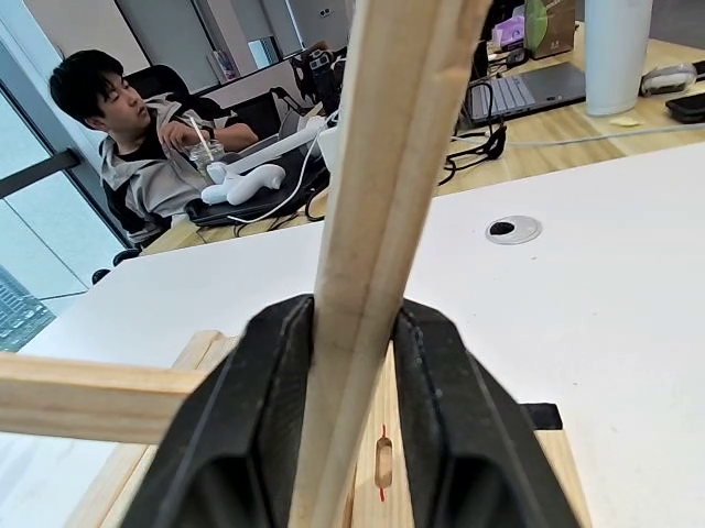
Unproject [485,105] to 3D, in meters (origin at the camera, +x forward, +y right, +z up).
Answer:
(0.656, 0.261, 0.353)

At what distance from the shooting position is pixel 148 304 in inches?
18.52

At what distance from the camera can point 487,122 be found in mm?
598

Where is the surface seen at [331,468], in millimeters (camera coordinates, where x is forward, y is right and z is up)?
(109, -7, -60)

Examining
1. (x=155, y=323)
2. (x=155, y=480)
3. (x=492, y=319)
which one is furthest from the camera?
(x=155, y=323)

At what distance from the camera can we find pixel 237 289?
42.4cm

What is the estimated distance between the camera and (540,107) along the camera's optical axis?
576 millimetres

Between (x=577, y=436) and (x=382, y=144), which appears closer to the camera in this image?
(x=382, y=144)

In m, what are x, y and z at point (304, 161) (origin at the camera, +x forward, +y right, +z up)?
(0.693, -0.099, 0.257)

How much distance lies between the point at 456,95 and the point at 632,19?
0.668 meters

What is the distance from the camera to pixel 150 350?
1.258ft

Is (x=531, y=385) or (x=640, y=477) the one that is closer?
(x=640, y=477)

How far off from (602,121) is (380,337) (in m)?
0.581

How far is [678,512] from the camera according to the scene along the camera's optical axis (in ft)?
0.502

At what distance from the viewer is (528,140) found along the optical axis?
503 mm

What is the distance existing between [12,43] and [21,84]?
14.4 centimetres

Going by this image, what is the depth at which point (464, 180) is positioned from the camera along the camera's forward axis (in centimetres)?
47.4

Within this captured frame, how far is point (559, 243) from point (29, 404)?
1.201 ft

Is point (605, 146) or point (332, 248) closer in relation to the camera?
point (332, 248)

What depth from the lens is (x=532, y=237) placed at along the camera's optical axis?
1.080 feet

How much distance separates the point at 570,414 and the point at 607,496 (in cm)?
4.5

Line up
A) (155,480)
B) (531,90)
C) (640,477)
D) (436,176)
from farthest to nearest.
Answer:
(531,90) > (640,477) > (436,176) > (155,480)

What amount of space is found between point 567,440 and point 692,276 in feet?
0.553
